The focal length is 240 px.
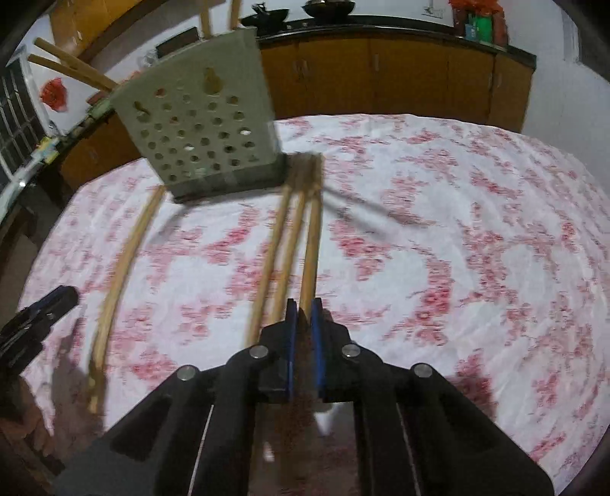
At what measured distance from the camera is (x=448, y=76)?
0.87 metres

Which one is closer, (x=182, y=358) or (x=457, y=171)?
(x=182, y=358)

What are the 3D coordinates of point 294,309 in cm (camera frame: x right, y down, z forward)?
(-0.4, 3.0, 11.4)

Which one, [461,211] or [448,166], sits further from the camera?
[448,166]

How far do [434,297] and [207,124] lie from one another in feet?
0.68

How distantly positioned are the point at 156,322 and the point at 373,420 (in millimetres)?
160

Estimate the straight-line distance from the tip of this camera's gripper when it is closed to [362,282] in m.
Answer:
0.04

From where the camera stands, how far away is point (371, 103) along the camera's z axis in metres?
1.12

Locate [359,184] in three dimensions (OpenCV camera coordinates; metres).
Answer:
(0.049, -0.056, 0.197)

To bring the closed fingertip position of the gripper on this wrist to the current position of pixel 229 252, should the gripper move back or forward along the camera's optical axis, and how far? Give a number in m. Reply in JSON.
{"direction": "forward", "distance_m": 0.043}

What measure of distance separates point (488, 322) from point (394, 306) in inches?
2.59

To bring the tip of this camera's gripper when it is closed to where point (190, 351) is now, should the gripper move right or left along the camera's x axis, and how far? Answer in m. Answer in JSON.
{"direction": "left", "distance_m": 0.074}

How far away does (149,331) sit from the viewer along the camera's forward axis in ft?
0.46

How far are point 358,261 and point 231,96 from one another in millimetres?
150

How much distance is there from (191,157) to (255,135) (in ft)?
0.21

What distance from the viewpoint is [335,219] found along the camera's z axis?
176 millimetres

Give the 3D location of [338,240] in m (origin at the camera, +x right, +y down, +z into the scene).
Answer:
(0.024, -0.006, 0.163)

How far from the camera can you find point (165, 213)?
0.22m

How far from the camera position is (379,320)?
0.406ft

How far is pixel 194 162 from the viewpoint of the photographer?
0.622 ft

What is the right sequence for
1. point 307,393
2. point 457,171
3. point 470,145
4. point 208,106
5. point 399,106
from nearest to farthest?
point 307,393, point 208,106, point 457,171, point 470,145, point 399,106

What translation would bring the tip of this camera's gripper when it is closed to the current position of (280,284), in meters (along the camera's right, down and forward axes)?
(-0.016, -0.014, 0.018)

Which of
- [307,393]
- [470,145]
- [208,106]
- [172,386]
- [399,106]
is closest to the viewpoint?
[172,386]

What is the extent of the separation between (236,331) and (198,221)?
0.380 feet

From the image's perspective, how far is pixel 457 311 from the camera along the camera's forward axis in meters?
0.12

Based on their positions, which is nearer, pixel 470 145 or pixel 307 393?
pixel 307 393

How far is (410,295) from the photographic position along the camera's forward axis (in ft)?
0.42
